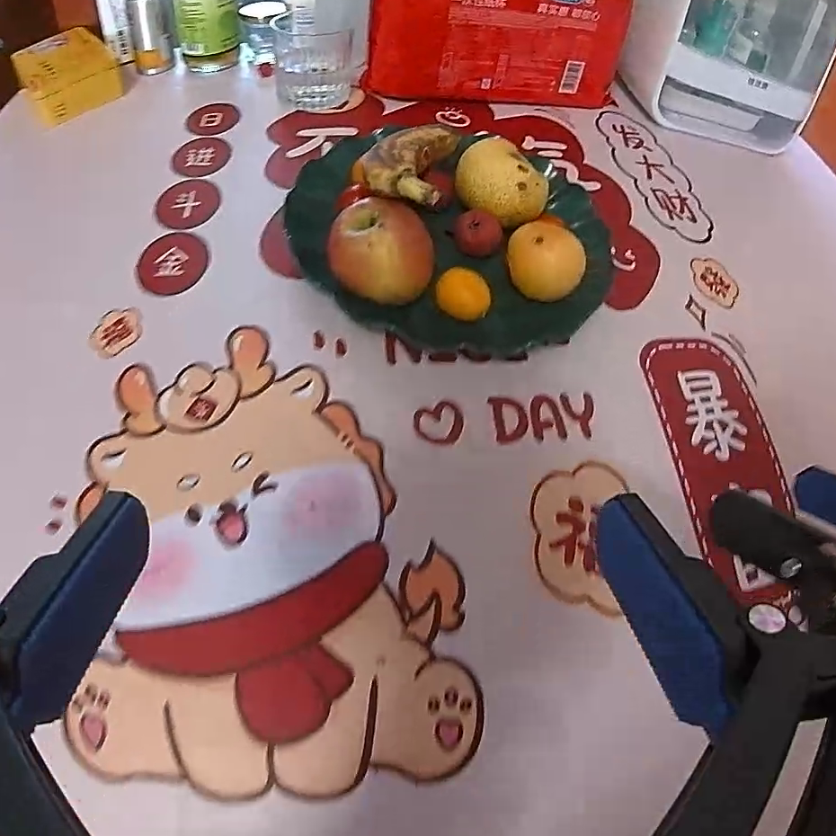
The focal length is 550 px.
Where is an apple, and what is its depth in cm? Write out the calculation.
Pixel: (380, 248)
Endpoints: (327, 241), (433, 260)
Apparent span = sqrt((433 - 327)^2 + (260 - 241)^2) = 108 px
Real span: about 6.5 cm
Distance = focal length * real span / apparent span = 550 * 6.5 / 108 = 33.1 cm
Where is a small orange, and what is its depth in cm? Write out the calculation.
Pixel: (460, 292)
Endpoints: (436, 283), (490, 304)
Apparent span = sqrt((490 - 436)^2 + (304 - 283)^2) = 58 px
Real span: about 3.7 cm
Distance = focal length * real span / apparent span = 550 * 3.7 / 58 = 35.1 cm
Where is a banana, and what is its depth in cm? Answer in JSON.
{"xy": [395, 163], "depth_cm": 32.6}
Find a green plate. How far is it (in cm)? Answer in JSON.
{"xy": [515, 324], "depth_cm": 35.0}
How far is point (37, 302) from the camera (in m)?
0.354
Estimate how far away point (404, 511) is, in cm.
28.2
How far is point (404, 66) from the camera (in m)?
0.496
